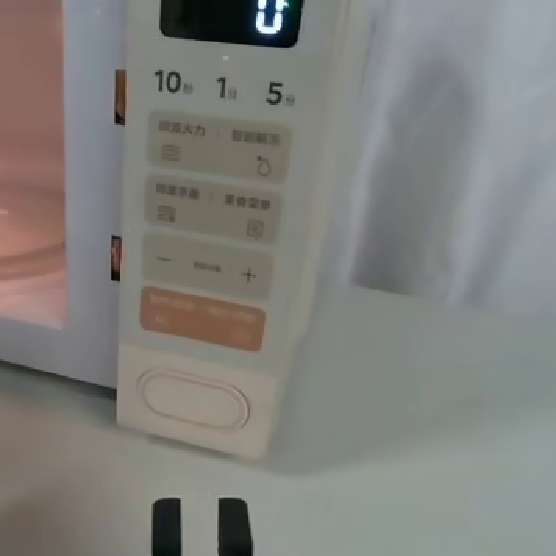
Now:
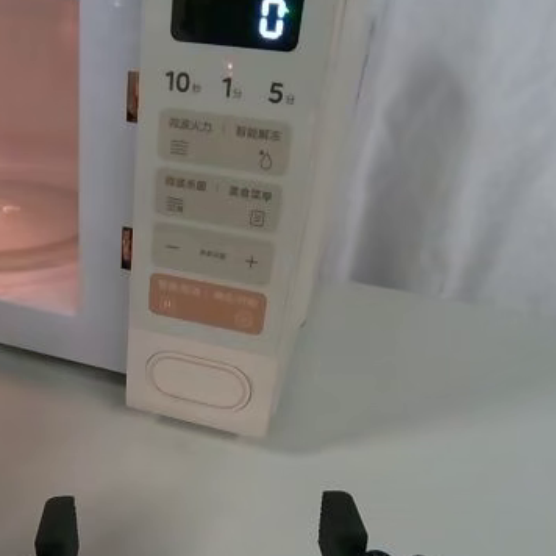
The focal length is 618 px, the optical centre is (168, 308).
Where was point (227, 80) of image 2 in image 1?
[221, 80]
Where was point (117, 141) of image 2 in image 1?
[105, 145]
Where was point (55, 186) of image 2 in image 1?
[46, 189]
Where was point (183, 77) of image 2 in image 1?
[174, 76]
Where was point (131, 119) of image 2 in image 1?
[120, 121]
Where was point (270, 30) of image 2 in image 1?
[268, 25]
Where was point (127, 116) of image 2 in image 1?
[115, 118]
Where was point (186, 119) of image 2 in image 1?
[177, 122]
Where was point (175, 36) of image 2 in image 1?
[165, 32]
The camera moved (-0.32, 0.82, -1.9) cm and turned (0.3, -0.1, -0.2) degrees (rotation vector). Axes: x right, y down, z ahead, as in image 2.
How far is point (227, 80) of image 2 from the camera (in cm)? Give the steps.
In image 1: (221, 80)
Lens distortion: small
Without the rotation = (221, 80) rotated by (-0.3, 0.1, 0.2) degrees = (223, 84)
Parallax in x = 223 − 227 = -4 px, too small to triangulate
Depth ≈ 25.3 cm
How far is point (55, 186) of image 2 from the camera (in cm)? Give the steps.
In image 1: (46, 189)
Lens distortion: small
Without the rotation = (46, 189) rotated by (-0.3, 0.1, 0.2) degrees = (48, 192)
Parallax in x = 48 − 55 = -7 px, too small to triangulate
Depth ≈ 56.4 cm
